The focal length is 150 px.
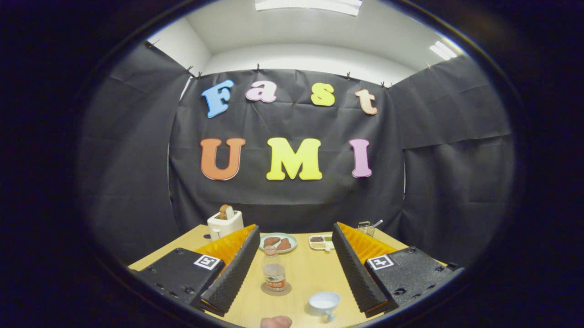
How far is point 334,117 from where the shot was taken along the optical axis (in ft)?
3.35

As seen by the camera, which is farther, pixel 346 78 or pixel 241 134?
pixel 346 78

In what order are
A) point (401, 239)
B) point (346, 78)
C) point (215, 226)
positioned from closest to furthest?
point (215, 226), point (401, 239), point (346, 78)

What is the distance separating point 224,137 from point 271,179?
0.45 metres

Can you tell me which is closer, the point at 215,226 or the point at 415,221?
the point at 215,226

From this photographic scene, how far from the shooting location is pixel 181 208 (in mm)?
772

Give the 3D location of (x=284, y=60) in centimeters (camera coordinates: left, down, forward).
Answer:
(11.0, -120.5, 106.3)

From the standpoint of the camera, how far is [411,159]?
977mm

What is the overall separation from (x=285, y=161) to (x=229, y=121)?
1.651 feet

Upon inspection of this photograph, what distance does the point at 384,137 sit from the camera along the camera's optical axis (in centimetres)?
106.3

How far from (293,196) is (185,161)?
30.22 inches

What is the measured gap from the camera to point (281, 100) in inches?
38.30

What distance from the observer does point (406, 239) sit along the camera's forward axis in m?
0.87

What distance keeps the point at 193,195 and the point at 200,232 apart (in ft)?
0.94

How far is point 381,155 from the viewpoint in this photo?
40.79 inches

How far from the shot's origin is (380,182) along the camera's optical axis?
39.33 inches

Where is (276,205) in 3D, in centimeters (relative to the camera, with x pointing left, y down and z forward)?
(11.8, 24.8, 87.0)
